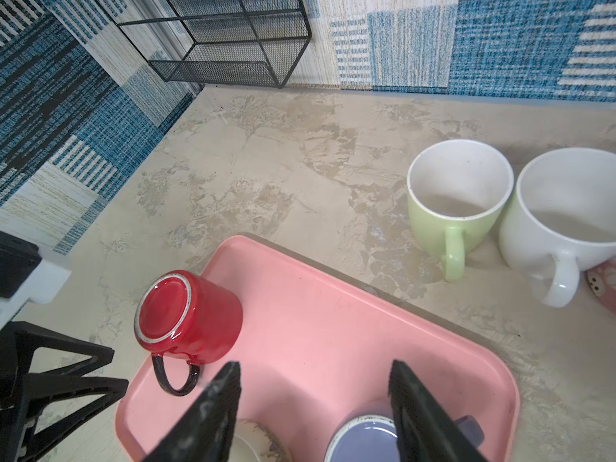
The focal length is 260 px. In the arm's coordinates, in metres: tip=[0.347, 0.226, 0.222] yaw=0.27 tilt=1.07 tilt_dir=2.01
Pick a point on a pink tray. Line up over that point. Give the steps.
Pink tray: at (323, 336)
Where the gripper would land: (375, 401)
Gap right in the image ≈ -0.051 m
Gap up in the image ≈ 0.060 m
Image right, in the arm's axes = (cos(yaw), sin(yaw)) = (cos(0.27), sin(0.27)) = (0.964, 0.267)
Image up, in the arm's axes = (-sin(yaw), cos(yaw)) = (-0.267, 0.964)
Move = gap right × image right + gap up × image up = -0.051 × (0.964, 0.267) + 0.060 × (-0.267, 0.964) = (-0.065, 0.044) m
Target = tip + move = (0.347, 0.226) + (-0.065, 0.044) = (0.282, 0.270) m
Distance to move = √((-0.065)² + 0.044²) = 0.078 m
Lined up already (within 0.02 m)? 0.078 ≥ 0.02, so no
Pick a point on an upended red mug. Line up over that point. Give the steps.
Upended red mug: at (188, 315)
Where the gripper would land: (375, 401)
Gap right in the image ≈ -0.168 m
Gap up in the image ≈ 0.069 m
Image right, in the arm's axes = (cos(yaw), sin(yaw)) = (cos(0.27), sin(0.27)) = (0.964, 0.267)
Image up, in the arm's axes = (-sin(yaw), cos(yaw)) = (-0.267, 0.964)
Move = gap right × image right + gap up × image up = -0.168 × (0.964, 0.267) + 0.069 × (-0.267, 0.964) = (-0.180, 0.022) m
Target = tip + move = (0.347, 0.226) + (-0.180, 0.022) = (0.167, 0.248) m
Distance to move = √((-0.180)² + 0.022²) = 0.181 m
Lined up already (within 0.02 m)? 0.181 ≥ 0.02, so no
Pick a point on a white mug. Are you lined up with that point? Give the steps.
White mug: at (588, 203)
Where the gripper would land: (375, 401)
Gap right in the image ≈ 0.208 m
Gap up in the image ≈ 0.133 m
Image right, in the arm's axes = (cos(yaw), sin(yaw)) = (cos(0.27), sin(0.27)) = (0.964, 0.267)
Image up, in the arm's axes = (-sin(yaw), cos(yaw)) = (-0.267, 0.964)
Move = gap right × image right + gap up × image up = 0.208 × (0.964, 0.267) + 0.133 × (-0.267, 0.964) = (0.165, 0.184) m
Target = tip + move = (0.347, 0.226) + (0.165, 0.184) = (0.512, 0.410) m
Distance to move = √(0.165² + 0.184²) = 0.247 m
Lined up (within 0.02 m)? 0.247 ≥ 0.02, so no
